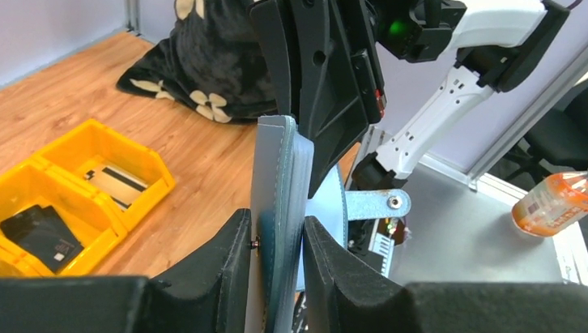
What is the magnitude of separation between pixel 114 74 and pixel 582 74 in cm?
98.4

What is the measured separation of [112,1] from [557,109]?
267.4 cm

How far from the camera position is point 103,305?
0.105 feet

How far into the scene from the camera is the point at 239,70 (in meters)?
0.69

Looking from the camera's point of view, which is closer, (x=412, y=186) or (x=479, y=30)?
(x=479, y=30)

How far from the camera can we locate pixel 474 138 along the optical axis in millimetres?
859

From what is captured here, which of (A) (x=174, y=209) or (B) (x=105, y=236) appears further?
(A) (x=174, y=209)

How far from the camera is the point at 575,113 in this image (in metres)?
2.29

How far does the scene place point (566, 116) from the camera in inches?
91.88

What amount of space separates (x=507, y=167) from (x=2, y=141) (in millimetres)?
2738

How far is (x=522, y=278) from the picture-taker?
0.73 meters

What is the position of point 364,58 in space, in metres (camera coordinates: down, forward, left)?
(-0.069, 0.226, -0.044)

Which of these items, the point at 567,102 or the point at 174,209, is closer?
the point at 174,209

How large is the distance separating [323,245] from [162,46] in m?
0.82

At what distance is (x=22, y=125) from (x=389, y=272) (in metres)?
0.74

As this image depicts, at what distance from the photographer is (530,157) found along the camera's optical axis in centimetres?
230.7

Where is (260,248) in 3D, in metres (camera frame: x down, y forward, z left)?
(0.029, 0.125, 0.012)

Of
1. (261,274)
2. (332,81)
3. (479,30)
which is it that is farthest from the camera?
(479,30)

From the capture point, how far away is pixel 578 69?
2.270 feet

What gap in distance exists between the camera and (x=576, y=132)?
220.4cm

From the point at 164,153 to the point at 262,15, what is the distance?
20.77 inches

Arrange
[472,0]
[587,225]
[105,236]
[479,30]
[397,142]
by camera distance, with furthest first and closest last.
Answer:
[587,225] > [397,142] > [105,236] > [479,30] > [472,0]

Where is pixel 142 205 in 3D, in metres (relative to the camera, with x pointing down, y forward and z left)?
(0.062, 0.547, 0.243)
